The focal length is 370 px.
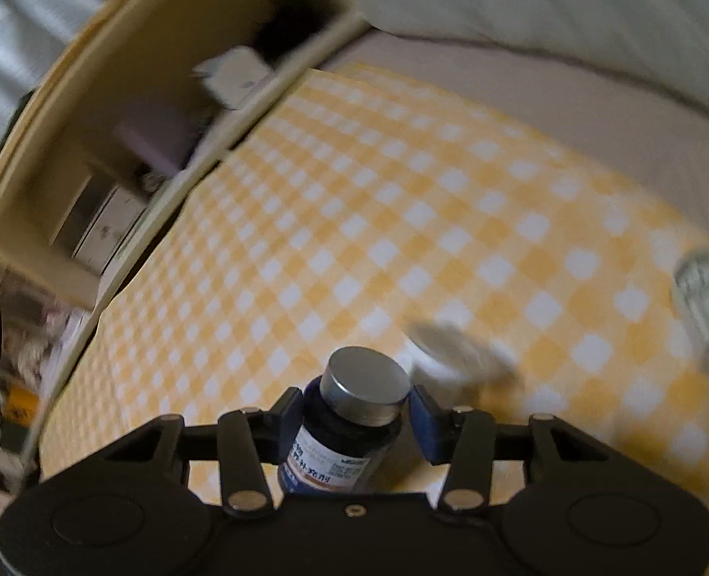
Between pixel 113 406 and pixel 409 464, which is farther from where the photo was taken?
pixel 113 406

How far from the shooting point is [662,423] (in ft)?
0.41

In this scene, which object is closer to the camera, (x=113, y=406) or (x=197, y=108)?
(x=113, y=406)

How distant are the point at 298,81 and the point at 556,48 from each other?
37.0 centimetres

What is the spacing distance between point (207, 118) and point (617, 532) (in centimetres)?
73.3

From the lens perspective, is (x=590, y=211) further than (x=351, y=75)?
No

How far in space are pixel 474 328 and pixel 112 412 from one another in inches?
18.18

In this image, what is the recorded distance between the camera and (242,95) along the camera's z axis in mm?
517

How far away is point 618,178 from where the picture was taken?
0.632 feet

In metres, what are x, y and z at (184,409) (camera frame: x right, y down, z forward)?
(-0.170, 0.119, 0.324)

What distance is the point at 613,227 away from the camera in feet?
0.60

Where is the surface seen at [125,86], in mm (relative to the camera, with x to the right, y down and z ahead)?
(-443, -395, 535)

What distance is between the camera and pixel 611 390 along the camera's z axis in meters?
0.15

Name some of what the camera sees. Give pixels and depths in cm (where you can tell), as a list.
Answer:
- white bottle [445, 361]
- dark blue bottle [346, 435]: 12.4 cm

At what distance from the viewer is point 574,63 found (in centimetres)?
25.1

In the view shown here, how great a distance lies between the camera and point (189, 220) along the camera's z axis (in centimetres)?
46.2

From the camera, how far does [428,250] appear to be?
0.822 ft

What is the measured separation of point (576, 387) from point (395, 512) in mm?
155
